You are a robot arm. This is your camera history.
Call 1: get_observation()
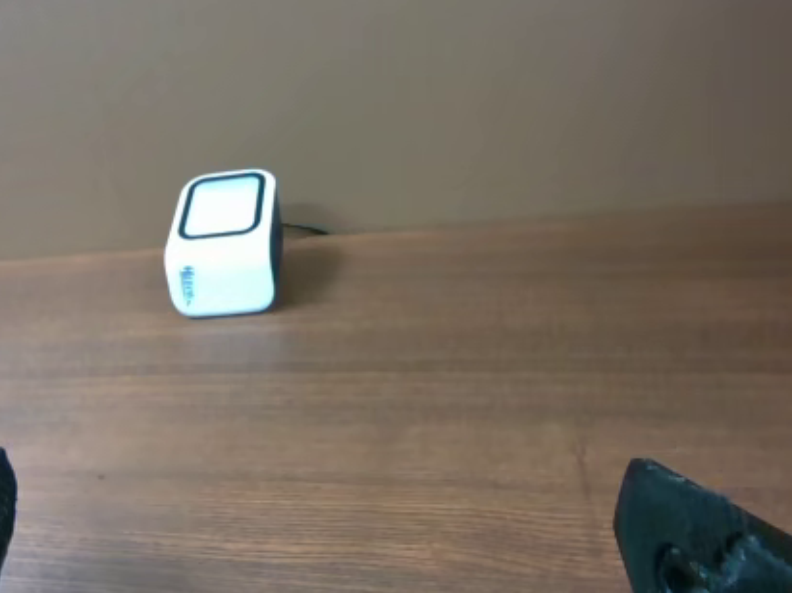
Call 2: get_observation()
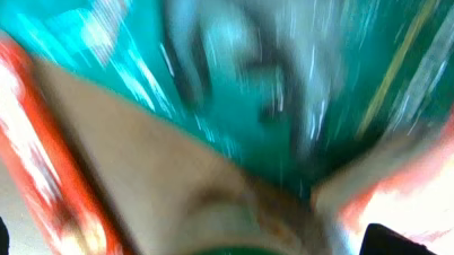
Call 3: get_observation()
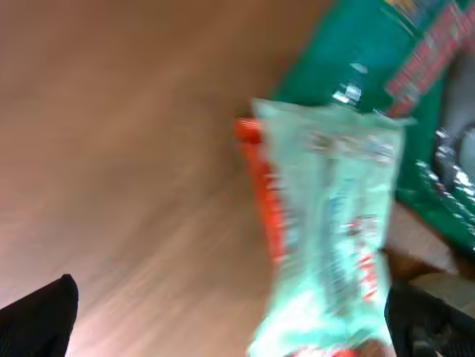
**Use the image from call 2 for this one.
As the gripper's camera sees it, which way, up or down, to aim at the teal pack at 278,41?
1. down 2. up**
2. up

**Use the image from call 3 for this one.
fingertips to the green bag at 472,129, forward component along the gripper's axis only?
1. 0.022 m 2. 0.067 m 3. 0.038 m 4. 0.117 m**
4. 0.117 m

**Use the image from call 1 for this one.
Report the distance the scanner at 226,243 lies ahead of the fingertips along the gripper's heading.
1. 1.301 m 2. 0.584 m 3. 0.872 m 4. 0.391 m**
4. 0.391 m

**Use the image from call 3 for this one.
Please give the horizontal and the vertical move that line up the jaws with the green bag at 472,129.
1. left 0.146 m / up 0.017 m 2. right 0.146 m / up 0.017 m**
2. right 0.146 m / up 0.017 m

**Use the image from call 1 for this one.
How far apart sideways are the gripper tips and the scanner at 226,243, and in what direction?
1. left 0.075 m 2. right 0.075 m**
1. left 0.075 m

